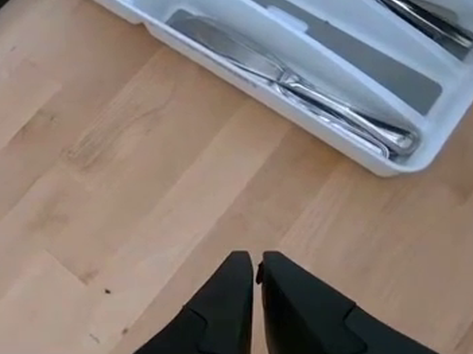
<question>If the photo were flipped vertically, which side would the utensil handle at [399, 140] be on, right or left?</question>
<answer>right</answer>
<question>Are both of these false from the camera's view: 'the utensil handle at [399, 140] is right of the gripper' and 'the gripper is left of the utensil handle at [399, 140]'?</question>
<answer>no</answer>
